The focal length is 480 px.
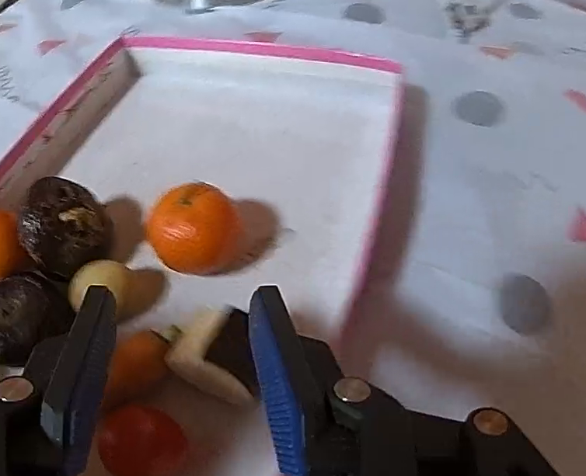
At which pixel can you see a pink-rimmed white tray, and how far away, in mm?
(308, 172), 240 mm

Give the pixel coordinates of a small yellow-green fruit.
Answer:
(104, 276)

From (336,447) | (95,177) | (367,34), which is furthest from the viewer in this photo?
(367,34)

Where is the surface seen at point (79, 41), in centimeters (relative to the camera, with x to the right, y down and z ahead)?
(-17.0, -16.0, 33.7)

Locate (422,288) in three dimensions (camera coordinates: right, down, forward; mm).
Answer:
(57, 23, 203)

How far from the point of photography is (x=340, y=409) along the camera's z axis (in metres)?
0.08

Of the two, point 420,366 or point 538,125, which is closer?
point 420,366

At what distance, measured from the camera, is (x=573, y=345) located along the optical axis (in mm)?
184

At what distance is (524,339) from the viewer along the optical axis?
18.7cm

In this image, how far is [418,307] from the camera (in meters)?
0.20

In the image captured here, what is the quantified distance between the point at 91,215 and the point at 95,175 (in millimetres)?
61

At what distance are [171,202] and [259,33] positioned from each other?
18.1 centimetres

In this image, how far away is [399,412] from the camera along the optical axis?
8.0cm

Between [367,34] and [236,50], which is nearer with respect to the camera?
[236,50]

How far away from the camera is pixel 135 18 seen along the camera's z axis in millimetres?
351

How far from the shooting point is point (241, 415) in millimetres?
172

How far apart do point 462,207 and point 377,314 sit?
72 mm

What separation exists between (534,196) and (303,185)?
124 mm

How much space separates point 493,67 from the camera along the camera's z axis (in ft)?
0.90
